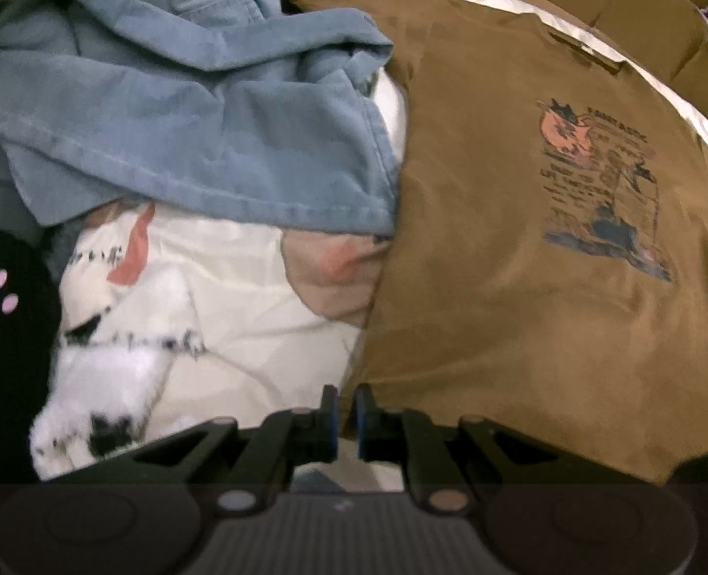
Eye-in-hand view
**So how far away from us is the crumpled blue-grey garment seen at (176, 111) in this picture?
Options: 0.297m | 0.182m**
0.297m

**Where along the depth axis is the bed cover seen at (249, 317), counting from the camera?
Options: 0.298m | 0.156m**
0.298m

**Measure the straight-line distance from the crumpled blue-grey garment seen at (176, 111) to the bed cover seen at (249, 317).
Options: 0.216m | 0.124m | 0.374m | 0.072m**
0.216m

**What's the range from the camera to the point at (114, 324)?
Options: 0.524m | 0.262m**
0.262m

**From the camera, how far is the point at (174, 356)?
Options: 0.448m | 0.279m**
0.279m

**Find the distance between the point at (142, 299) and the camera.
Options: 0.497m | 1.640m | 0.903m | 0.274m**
0.274m

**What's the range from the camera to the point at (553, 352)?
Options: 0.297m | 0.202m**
0.297m

